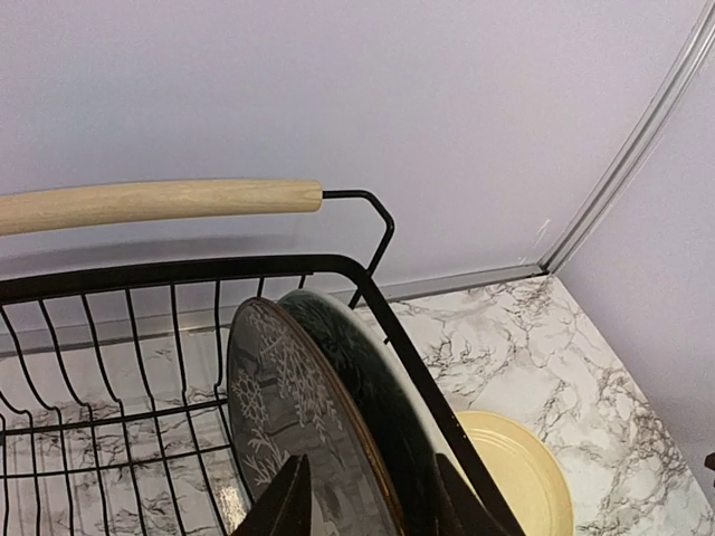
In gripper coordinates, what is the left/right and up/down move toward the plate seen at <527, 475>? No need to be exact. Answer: right 16cm, down 23cm
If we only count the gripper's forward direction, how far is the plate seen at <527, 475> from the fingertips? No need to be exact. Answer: approx. 15cm
